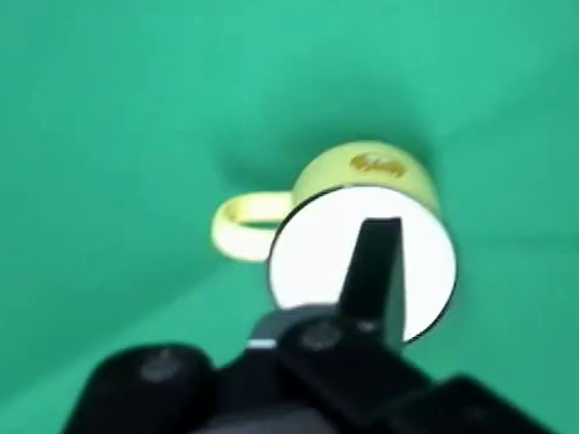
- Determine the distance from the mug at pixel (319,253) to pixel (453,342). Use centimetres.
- 16.2 centimetres
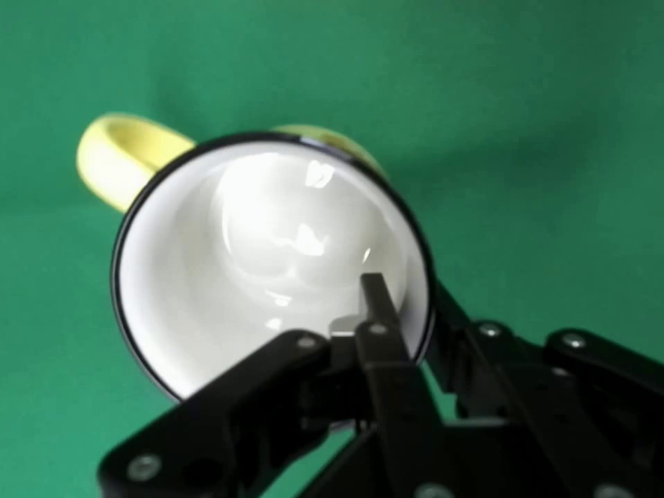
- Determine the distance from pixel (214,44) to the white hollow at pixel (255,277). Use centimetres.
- 9.9 centimetres
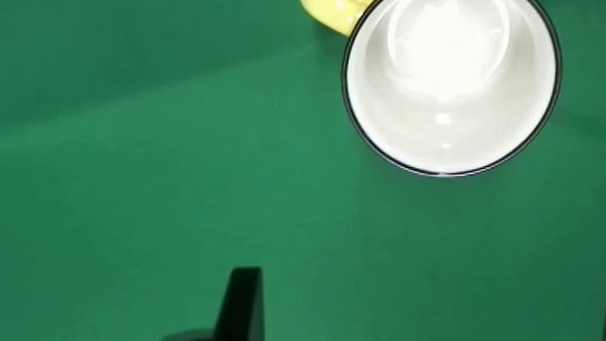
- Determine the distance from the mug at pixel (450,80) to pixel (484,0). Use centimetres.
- 4.5 centimetres
